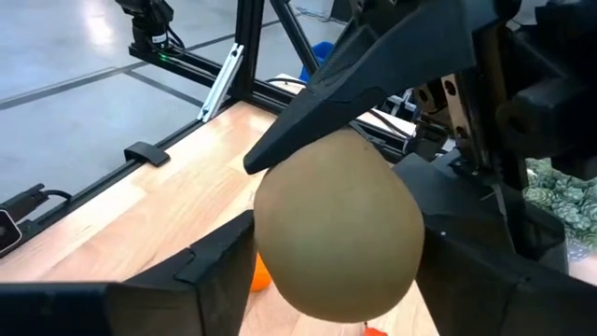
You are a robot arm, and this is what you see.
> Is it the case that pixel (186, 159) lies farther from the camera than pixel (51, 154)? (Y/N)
N.
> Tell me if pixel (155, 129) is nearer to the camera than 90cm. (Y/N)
N.
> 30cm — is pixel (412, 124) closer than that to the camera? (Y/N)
N.
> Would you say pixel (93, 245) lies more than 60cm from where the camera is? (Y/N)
N.
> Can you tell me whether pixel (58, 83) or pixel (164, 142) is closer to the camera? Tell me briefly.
Pixel (164, 142), it seems.
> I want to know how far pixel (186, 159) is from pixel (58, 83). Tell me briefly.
Approximately 211cm.
